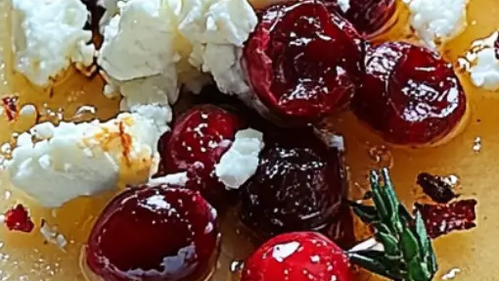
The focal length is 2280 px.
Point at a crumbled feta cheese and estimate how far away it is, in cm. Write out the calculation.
Pixel: (82, 158)
Endpoints: (9, 173), (156, 142)
Size in pixels = √((156 - 9)² + (173 - 142)²) = 150 px
Actual size ≈ 1.5 cm
Distance from the camera = focal length · actual size / size in pixels = 2280 · 1.5 / 150 = 22.8 cm
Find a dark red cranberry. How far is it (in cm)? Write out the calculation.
Pixel: (153, 244)
Endpoints: (86, 272), (216, 218)
Size in pixels = √((216 - 86)² + (272 - 218)²) = 141 px
Actual size ≈ 1.4 cm
Distance from the camera = focal length · actual size / size in pixels = 2280 · 1.4 / 141 = 22.6 cm
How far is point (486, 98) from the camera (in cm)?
25.0
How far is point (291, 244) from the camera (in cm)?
23.0
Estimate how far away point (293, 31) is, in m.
0.234
